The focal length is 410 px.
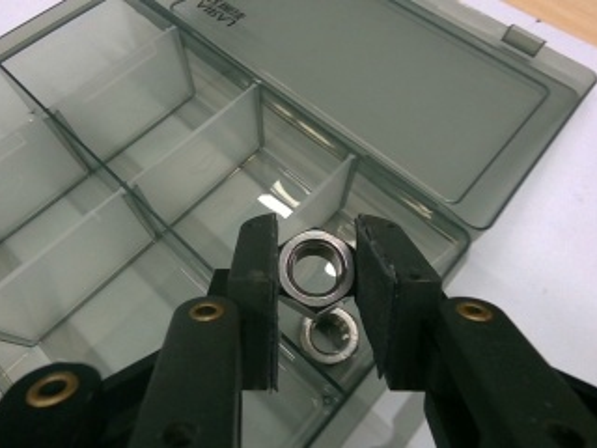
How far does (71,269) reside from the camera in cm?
13.8

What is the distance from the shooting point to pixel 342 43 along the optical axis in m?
0.217

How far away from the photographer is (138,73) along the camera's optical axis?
0.167m

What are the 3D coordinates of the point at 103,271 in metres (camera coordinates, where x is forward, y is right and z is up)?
(0.155, -0.076, -0.019)

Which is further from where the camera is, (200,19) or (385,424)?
(200,19)

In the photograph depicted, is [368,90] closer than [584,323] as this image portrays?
No

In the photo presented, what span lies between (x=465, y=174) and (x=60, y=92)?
19.5cm

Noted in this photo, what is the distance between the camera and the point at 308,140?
0.635 feet

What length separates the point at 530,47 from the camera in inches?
8.50

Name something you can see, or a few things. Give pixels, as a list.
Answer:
- small silver hexagonal metal nut [316, 262]

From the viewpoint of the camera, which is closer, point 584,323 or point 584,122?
point 584,323

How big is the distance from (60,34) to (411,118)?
0.167m

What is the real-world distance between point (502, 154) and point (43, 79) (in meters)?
0.214

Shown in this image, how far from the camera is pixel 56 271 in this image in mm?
134

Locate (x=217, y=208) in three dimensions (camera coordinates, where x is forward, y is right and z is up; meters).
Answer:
(0.178, -0.036, 0.007)

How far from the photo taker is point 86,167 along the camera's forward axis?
0.179m

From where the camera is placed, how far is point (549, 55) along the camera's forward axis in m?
0.218

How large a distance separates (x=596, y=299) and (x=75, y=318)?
0.208m
